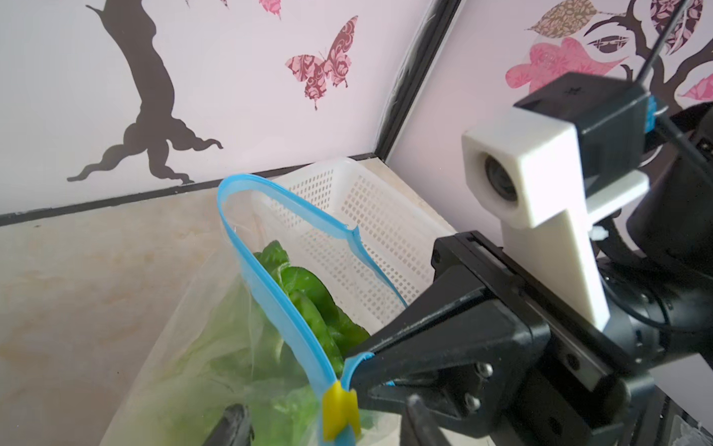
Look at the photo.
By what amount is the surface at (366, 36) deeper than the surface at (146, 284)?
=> 29.5cm.
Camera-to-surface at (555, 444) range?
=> 14.7cm.
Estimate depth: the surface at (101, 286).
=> 40.7cm.
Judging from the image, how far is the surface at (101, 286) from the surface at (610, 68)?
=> 86.8cm.
